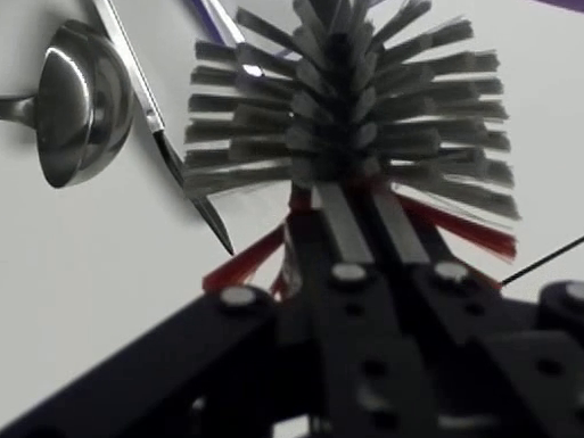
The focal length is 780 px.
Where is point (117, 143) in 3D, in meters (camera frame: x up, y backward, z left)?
(0.039, -0.394, 0.090)

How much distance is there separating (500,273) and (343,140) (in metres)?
0.422

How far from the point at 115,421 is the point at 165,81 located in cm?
37.2

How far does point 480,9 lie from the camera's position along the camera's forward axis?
473 millimetres

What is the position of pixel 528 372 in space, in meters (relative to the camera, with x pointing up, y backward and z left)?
(-0.018, -0.100, -0.028)

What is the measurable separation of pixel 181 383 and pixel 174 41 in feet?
1.184

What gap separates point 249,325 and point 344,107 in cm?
8.1

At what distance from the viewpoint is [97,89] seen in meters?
0.389

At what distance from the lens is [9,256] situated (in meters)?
0.482

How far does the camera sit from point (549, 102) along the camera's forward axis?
51.6 centimetres

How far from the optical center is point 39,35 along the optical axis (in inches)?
16.44

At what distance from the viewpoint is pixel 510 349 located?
4.12 inches

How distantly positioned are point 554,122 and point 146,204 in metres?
0.270

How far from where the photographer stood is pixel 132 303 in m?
0.521

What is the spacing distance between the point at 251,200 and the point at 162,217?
0.058 m

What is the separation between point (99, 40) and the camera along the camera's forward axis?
384 mm

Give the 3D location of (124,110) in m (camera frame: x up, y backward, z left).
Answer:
(0.055, -0.390, 0.086)

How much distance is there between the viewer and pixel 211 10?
430 mm
